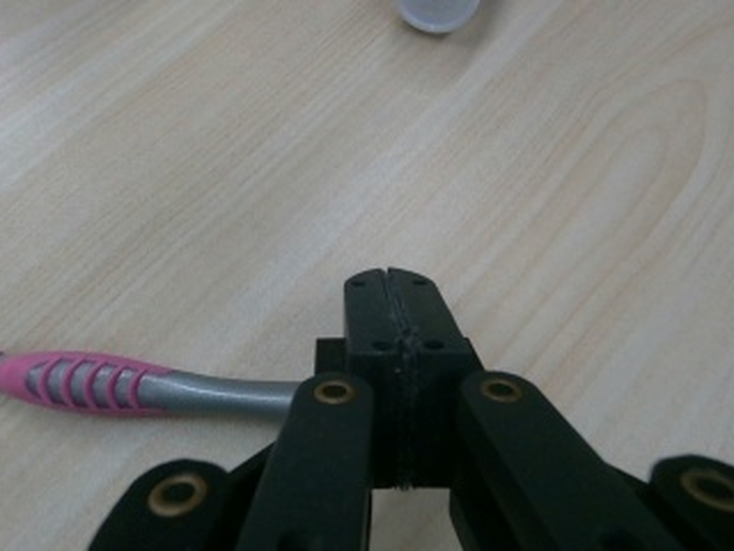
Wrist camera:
In three-dimensional space, how far apart are the spot at pixel <1, 338> and the toothbrush @ <67, 384>?
Answer:
Approximately 3.0 cm
In this photo, does the spot at pixel <115, 187> lie less than 20 cm from the point the shot was taken from? (yes/no)
Answer:
Yes
Find the real distance, not the image one, between the spot at pixel <115, 187> and the spot at pixel <459, 171>.
Answer:
Approximately 9.6 cm
Work out how far the toothbrush @ <67, 384> is from the camera's viewpoint.
Answer:
Approximately 10.5 cm
I want to know how far the spot at pixel <1, 338> is from the camera.
Answer:
Approximately 11.9 cm
Is the spot at pixel <241, 244> nearer the camera than the spot at pixel <230, 393> is? (yes/no)
Answer:
No
Report the depth value at the spot at pixel <459, 171>.
Answer:
Approximately 13.9 cm
depth from camera for the spot at pixel <620, 223>
Answer:
Approximately 13.4 cm
